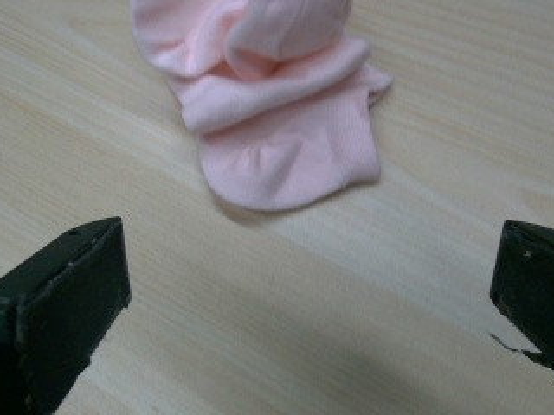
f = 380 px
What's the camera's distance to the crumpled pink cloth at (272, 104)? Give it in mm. 155 millimeters
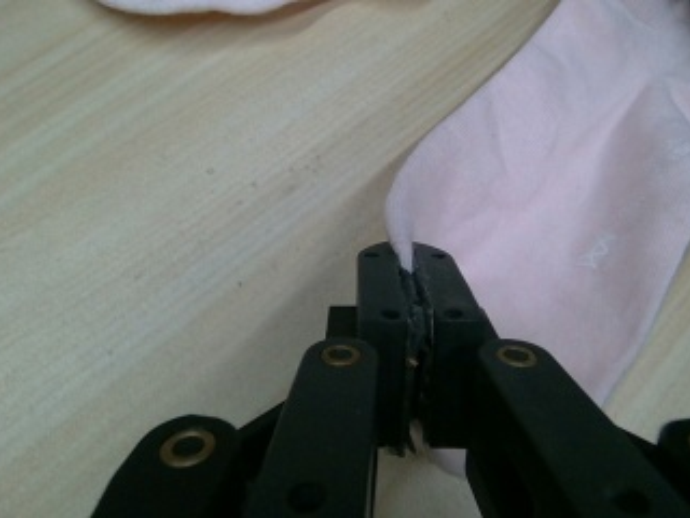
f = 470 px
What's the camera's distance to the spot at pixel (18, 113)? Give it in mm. 135 millimeters
